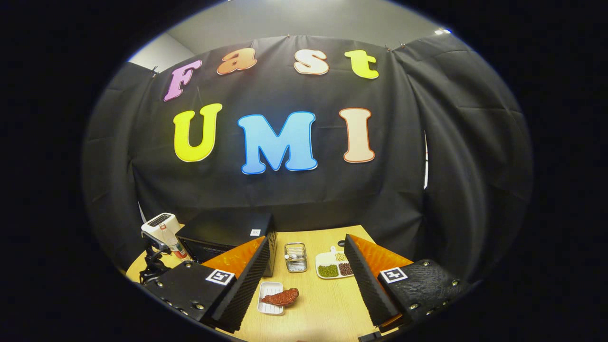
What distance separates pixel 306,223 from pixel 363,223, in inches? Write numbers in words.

Twelve inches

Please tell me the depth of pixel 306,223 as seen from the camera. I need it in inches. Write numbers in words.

Twenty-eight inches

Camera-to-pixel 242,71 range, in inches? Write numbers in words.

Twenty-two inches

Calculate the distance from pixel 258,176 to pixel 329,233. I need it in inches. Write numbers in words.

Eighteen inches

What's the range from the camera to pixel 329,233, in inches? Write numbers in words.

Twenty-six inches

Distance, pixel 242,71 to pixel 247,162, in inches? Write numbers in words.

Twenty-two inches

